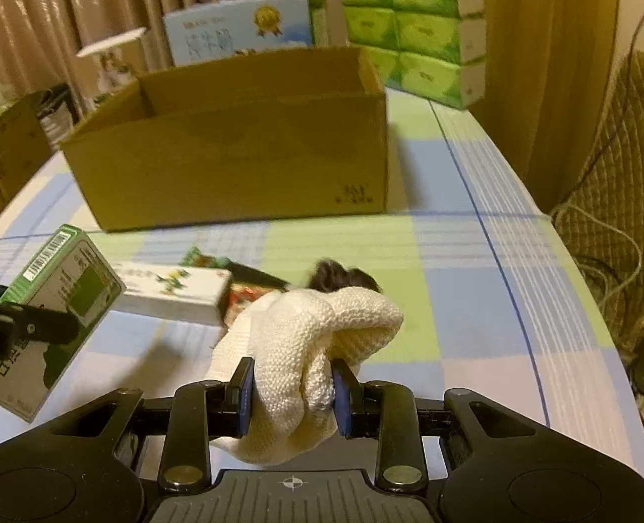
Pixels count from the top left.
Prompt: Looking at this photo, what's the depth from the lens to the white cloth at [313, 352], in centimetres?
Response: 12.1 centimetres

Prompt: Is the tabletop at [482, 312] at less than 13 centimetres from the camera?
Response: no

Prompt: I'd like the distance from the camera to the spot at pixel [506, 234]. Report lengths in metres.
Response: 0.349 metres

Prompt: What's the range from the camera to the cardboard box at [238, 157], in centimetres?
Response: 33.2 centimetres

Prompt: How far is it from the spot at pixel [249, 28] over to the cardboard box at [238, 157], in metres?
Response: 0.357 metres

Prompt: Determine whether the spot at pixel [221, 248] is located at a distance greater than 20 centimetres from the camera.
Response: yes

